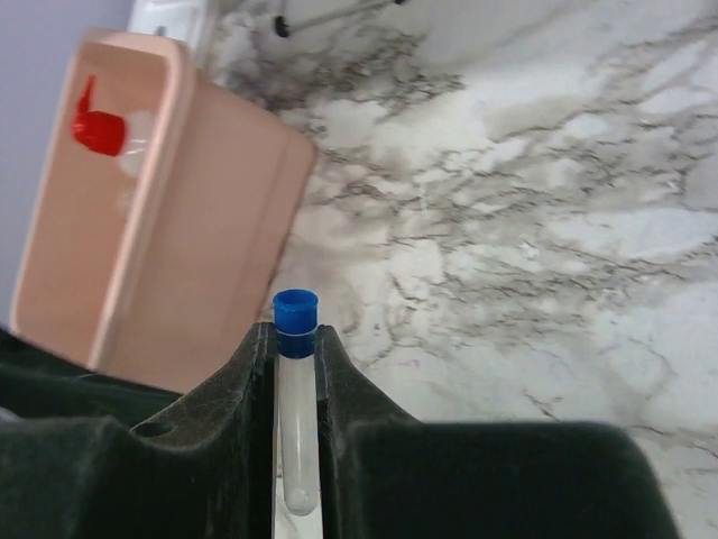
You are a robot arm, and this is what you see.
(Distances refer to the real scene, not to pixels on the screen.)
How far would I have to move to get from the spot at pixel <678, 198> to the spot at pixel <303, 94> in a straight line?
Approximately 29.4 cm
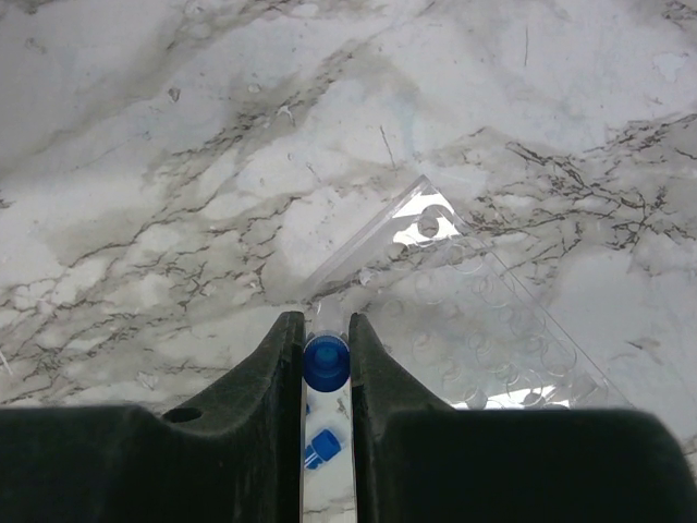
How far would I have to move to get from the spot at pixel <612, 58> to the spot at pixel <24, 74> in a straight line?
Approximately 29.7 cm
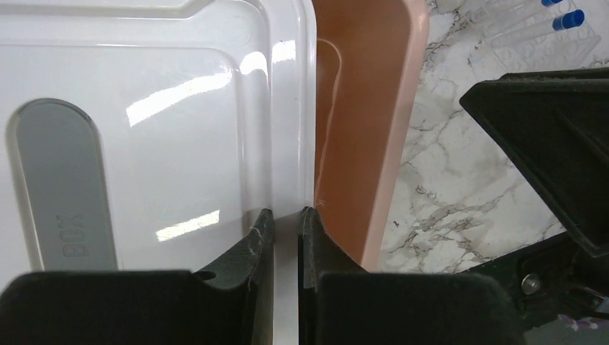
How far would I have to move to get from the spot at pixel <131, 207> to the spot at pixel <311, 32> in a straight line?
Approximately 11.1 cm
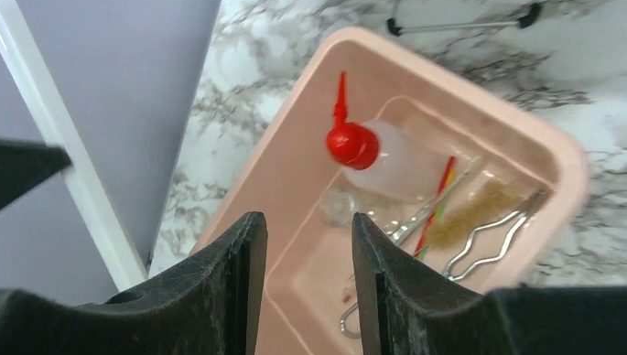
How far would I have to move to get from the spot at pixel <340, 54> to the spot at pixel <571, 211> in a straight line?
Approximately 19.7 cm
